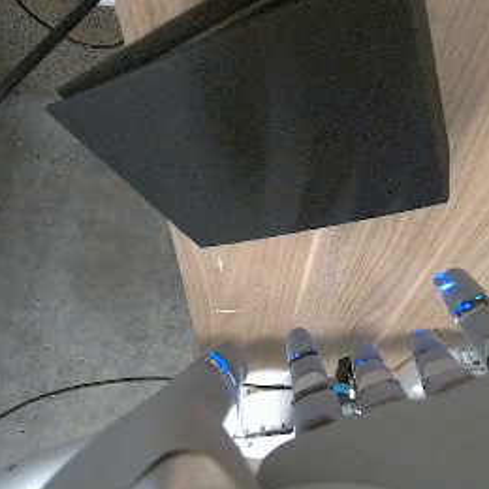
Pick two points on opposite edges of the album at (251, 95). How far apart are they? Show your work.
True size ≈ 17.3 cm
Opposite edges: (68, 130), (432, 61)
Apparent size = √((432 − 68)² + (130 − 61)²) = 370 px
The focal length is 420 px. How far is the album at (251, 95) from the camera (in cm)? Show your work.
Depth = focal length × true size ÷ apparent size = 420 × 17.3 ÷ 370 = 19.6 cm
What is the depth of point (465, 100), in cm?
22.1
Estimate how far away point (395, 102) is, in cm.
18.2
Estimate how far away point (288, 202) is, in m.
0.242
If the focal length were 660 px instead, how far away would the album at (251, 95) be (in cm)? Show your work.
Depth = focal length × true size ÷ apparent size = 660 × 17.3 ÷ 370 = 30.9 cm
